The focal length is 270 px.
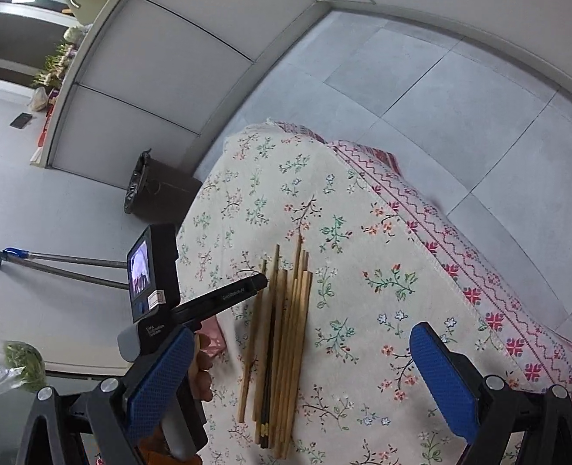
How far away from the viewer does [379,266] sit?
0.23 metres

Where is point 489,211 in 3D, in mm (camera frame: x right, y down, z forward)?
(361, -46, 379)

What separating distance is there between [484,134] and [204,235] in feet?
1.90

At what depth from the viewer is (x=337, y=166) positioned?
29.8 centimetres

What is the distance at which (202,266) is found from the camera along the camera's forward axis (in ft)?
1.46

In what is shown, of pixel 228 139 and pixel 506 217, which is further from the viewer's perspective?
pixel 228 139

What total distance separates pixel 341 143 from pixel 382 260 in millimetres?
162

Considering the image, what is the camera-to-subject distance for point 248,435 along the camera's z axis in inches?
11.63

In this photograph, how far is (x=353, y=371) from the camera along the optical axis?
0.23 m

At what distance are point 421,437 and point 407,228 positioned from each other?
19.2cm

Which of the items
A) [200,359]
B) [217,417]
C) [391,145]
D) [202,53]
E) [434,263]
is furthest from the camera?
[202,53]

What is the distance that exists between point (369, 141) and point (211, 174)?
1.232ft

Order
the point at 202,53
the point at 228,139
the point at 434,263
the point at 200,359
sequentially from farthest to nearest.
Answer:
the point at 202,53 > the point at 228,139 > the point at 200,359 > the point at 434,263

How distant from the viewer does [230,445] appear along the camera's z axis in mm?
314

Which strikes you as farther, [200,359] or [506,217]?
[506,217]

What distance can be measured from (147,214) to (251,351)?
3.001 feet

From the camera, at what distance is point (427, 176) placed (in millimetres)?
481

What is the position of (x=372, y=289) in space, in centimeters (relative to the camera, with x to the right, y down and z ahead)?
(8.0, 5.2, 23.6)

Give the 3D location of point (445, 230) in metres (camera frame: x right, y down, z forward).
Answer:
(0.142, -0.004, 0.209)

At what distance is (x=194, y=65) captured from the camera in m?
0.88

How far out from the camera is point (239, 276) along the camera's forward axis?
0.37 m

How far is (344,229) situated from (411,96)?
0.49m

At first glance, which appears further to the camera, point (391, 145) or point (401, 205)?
point (391, 145)
